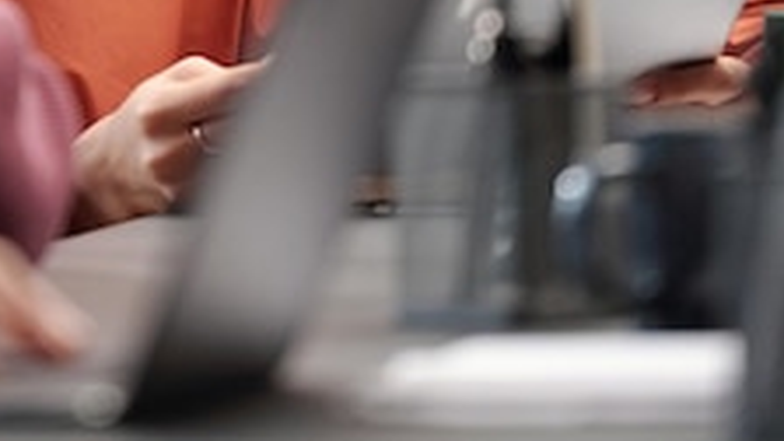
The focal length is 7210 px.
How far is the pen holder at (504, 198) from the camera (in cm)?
236.4
